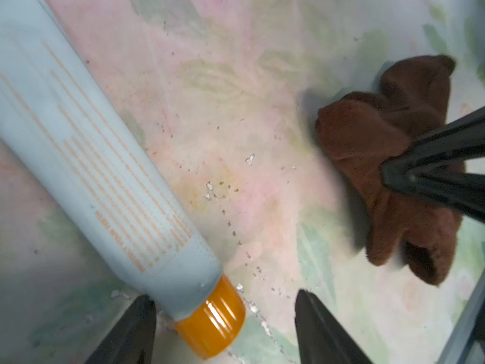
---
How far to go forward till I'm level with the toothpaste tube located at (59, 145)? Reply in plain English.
The along-axis distance from the fingertips to the toothpaste tube located at (59, 145) works out to 0.026m.
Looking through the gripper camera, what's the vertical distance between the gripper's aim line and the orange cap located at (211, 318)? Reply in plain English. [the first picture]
Relative to where the jaws point in the wrist view, the orange cap located at (211, 318) is 0.014m down.
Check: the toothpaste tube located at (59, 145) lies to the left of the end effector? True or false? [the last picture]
True
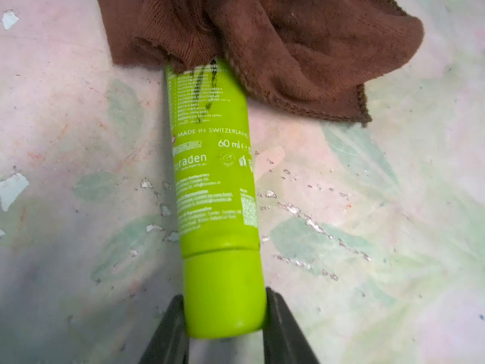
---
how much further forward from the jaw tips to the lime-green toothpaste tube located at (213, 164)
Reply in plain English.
Only counting the approach direction, the lime-green toothpaste tube located at (213, 164) is forward of the fingertip plane by 0.021m.
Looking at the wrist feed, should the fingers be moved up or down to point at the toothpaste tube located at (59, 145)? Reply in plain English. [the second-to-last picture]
From the wrist cam's viewpoint, getting the tool on the toothpaste tube located at (59, 145) means going up.
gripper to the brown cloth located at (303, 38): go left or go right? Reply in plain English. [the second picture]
To line up with the brown cloth located at (303, 38), the gripper must shift right.
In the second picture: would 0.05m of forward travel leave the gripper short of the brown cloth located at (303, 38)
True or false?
True
